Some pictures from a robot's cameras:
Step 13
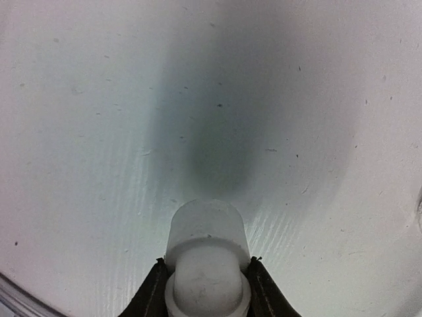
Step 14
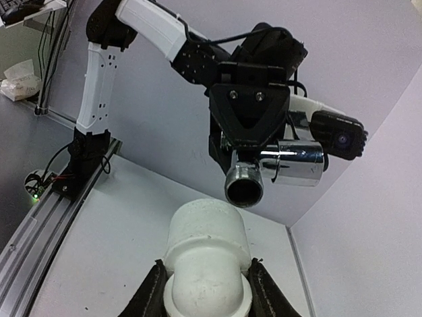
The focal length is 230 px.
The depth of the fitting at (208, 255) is 7.9 cm.
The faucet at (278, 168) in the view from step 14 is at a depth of 13.0 cm.
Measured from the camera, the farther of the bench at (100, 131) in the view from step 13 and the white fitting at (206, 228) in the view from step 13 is the bench.
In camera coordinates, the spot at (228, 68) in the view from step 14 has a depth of 19.7 cm.
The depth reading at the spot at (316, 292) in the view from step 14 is 63.7 cm.
